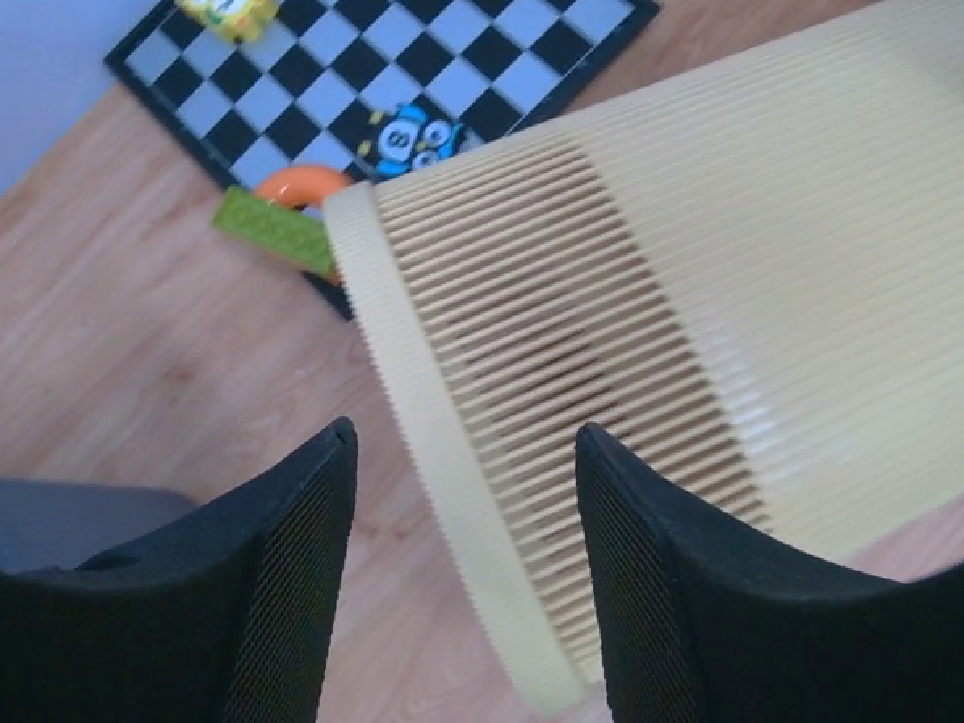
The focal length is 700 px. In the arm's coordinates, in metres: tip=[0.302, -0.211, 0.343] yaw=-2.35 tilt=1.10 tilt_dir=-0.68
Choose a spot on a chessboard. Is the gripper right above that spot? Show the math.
Chessboard: pixel (477, 44)
Where the gripper would land: (517, 455)
Gap right in the picture ≈ -0.057 m
Gap up in the picture ≈ 0.310 m
Picture right, in the arm's axes = (cos(yaw), sin(yaw)) = (cos(-2.35), sin(-2.35)) = (-0.703, -0.711)
Picture up, in the arm's axes = (-sin(yaw), cos(yaw)) = (0.711, -0.703)
Move = gap right * picture right + gap up * picture up = -0.057 * (-0.703, -0.711) + 0.310 * (0.711, -0.703) = (0.260, -0.177) m
New position = tip + move = (0.302, -0.211) + (0.260, -0.177) = (0.562, -0.388) m
Distance to move = sqrt(0.260^2 + (-0.177)^2) = 0.315 m
Lined up (within 0.02 m)? 0.315 >= 0.02, so no
